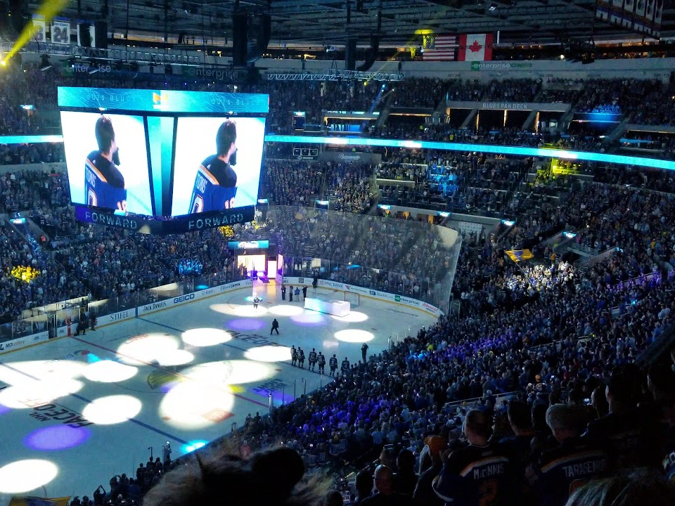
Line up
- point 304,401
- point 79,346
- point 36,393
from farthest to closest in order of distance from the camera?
1. point 79,346
2. point 36,393
3. point 304,401

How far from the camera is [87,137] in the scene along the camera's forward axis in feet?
69.8

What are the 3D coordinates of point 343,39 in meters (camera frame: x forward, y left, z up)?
(37.91, -0.32, 11.87)

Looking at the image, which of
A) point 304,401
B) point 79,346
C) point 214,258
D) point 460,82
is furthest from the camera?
point 460,82

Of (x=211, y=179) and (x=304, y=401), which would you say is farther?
(x=211, y=179)

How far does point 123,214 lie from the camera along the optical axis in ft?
71.1

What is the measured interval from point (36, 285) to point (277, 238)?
1307 centimetres

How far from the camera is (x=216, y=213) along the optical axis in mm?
22707

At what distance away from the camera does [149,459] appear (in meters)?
16.4

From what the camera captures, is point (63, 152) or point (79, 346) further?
point (63, 152)

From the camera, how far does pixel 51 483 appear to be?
15010mm

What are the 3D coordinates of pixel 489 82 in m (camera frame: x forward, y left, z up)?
(43.09, -9.46, 10.63)

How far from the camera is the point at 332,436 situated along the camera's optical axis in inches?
551

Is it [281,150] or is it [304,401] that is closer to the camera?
[304,401]

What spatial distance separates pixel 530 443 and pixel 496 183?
3626 centimetres

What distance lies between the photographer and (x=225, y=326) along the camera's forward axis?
28354mm

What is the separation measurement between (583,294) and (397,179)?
2068cm

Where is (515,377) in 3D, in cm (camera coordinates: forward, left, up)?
(1496, -382, -269)

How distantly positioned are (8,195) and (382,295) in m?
18.8

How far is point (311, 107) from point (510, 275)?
22617 mm

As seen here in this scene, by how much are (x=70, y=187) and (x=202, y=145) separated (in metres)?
4.95

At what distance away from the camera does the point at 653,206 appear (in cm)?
2981

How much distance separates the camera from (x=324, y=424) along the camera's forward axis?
14.9m
